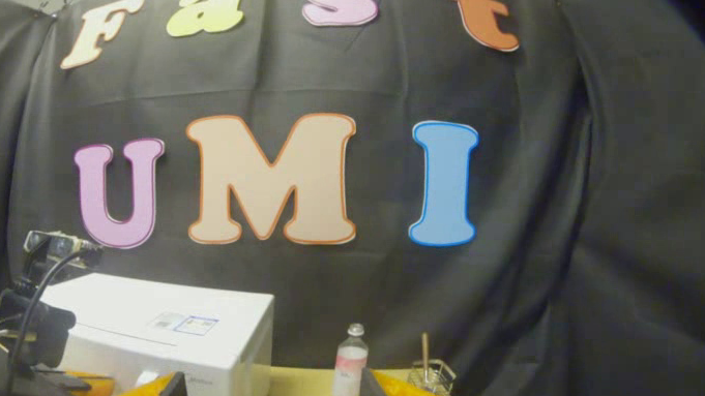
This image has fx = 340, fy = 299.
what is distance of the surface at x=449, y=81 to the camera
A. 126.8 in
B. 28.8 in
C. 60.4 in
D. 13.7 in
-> B
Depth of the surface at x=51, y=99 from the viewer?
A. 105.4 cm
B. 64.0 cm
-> B
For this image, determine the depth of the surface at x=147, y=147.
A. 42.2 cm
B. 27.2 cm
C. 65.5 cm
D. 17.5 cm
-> C
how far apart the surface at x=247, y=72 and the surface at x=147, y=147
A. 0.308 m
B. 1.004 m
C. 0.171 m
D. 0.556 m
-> A
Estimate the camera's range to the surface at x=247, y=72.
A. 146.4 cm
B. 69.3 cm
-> B
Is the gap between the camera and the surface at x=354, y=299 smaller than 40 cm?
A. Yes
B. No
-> B
